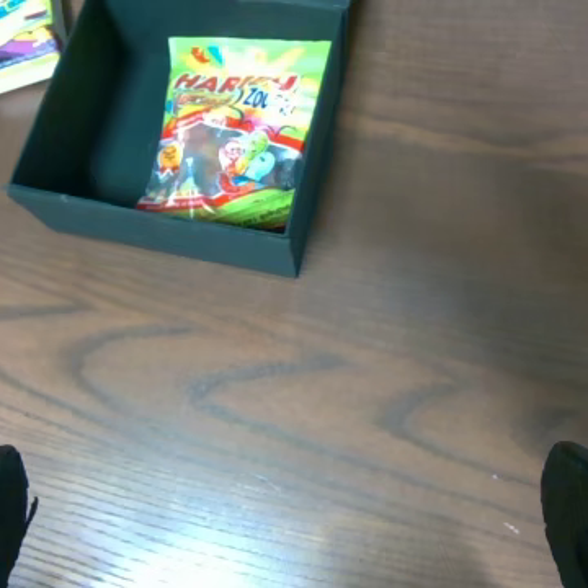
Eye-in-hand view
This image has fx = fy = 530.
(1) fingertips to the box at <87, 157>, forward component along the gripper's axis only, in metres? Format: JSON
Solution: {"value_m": 0.373}
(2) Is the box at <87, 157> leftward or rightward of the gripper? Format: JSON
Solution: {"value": "left"}
